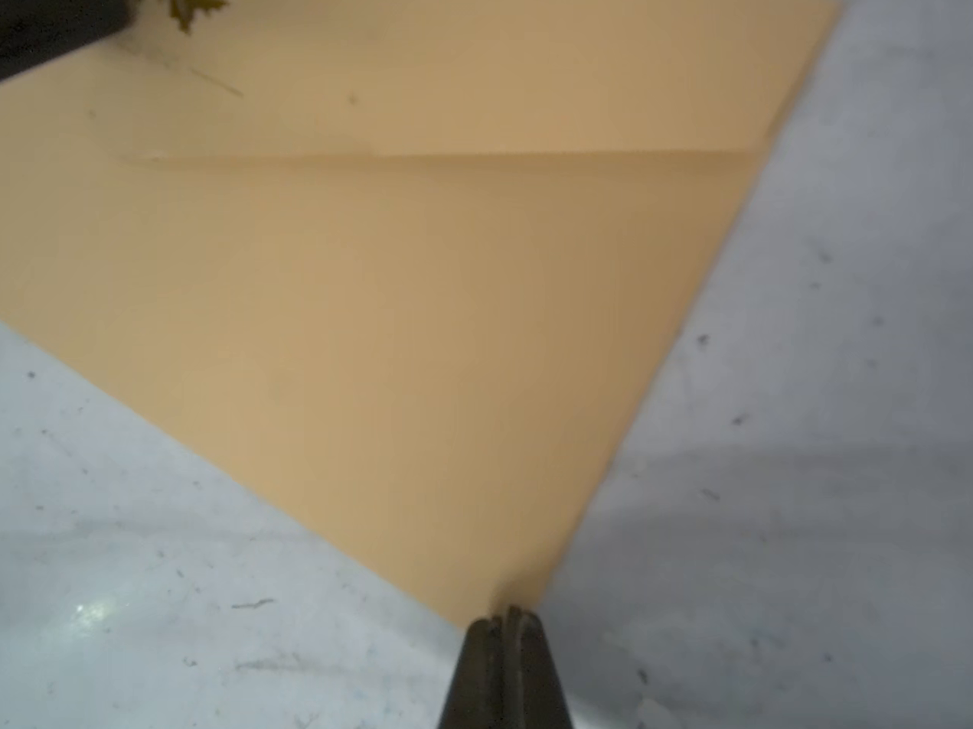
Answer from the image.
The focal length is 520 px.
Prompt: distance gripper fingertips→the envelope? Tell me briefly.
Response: 7.8 cm.

